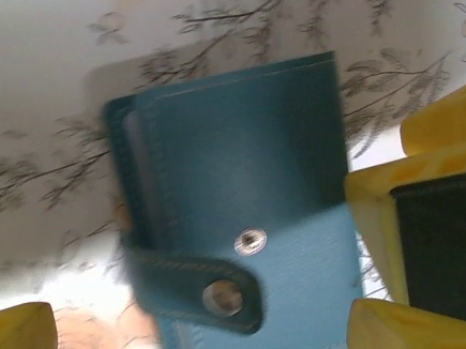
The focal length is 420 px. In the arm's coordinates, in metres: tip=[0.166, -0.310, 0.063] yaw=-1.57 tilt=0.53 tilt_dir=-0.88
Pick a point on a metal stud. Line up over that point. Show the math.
Metal stud: at (251, 242)
Going straight down, the gripper lands at: (170, 285)
Error right in the image ≈ 0.030 m
Error up in the image ≈ 0.005 m
Image right, in the arm's axes = (cos(yaw), sin(yaw)) = (cos(-1.57), sin(-1.57)) = (0.001, -1.000)
Image up, in the arm's axes = (-sin(yaw), cos(yaw)) = (1.000, 0.001)
Move = error right × image right + error up × image up = 0.030 × (0.001, -1.000) + 0.005 × (1.000, 0.001) = (0.005, -0.030) m
Target = tip + move = (0.166, -0.310) + (0.005, -0.030) = (0.171, -0.340) m
Distance to move = √(0.005² + (-0.030)²) = 0.030 m
Lined up before moving (within 0.02 m)? 0.030 ≥ 0.02, so no
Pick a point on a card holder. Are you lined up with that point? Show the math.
Card holder: at (244, 219)
Going straight down, the gripper lands at: (170, 285)
Error right in the image ≈ 0.028 m
Error up in the image ≈ 0.013 m
Image right, in the arm's axes = (cos(yaw), sin(yaw)) = (cos(-1.57), sin(-1.57)) = (0.001, -1.000)
Image up, in the arm's axes = (-sin(yaw), cos(yaw)) = (1.000, 0.001)
Move = error right × image right + error up × image up = 0.028 × (0.001, -1.000) + 0.013 × (1.000, 0.001) = (0.013, -0.028) m
Target = tip + move = (0.166, -0.310) + (0.013, -0.028) = (0.179, -0.338) m
Distance to move = √(0.013² + (-0.028)²) = 0.031 m
Lined up (within 0.02 m)? 0.031 ≥ 0.02, so no
